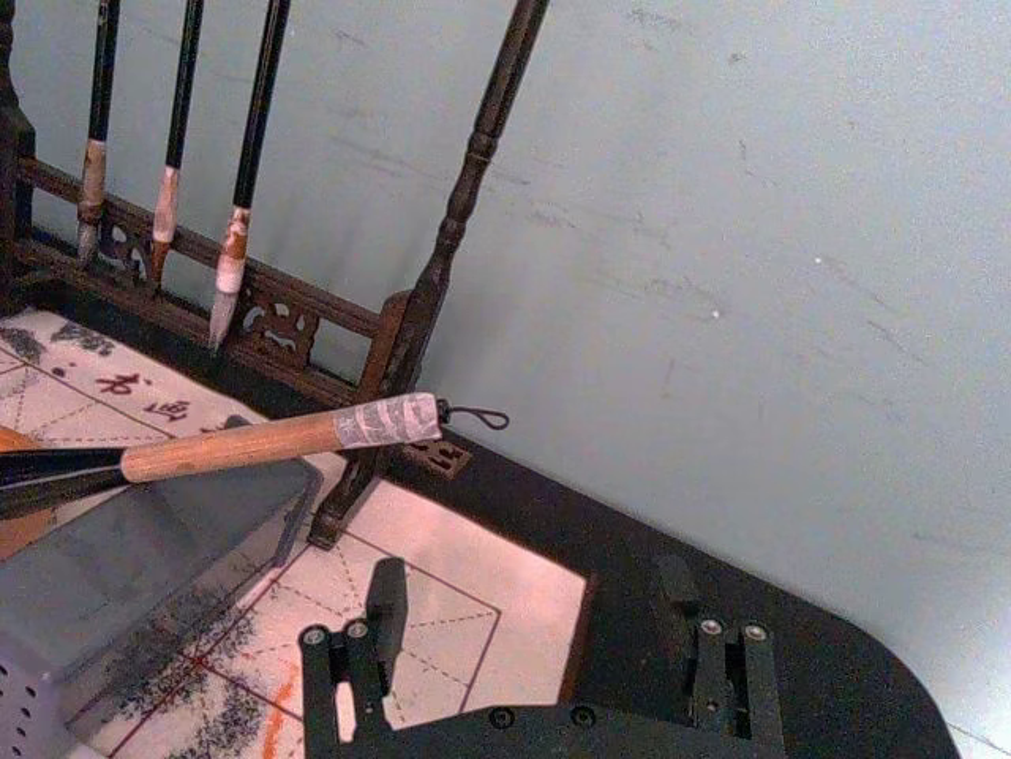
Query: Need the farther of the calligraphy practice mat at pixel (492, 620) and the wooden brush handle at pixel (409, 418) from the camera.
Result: The calligraphy practice mat.
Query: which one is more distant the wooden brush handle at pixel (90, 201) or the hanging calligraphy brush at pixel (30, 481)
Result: The wooden brush handle.
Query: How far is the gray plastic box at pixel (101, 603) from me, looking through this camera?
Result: 182mm.
